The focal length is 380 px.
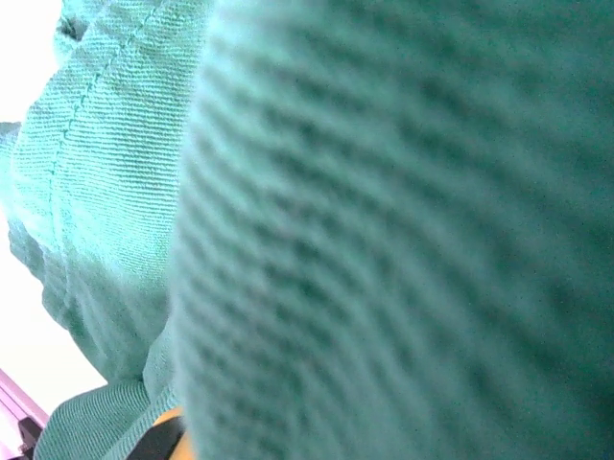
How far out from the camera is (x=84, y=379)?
0.293m
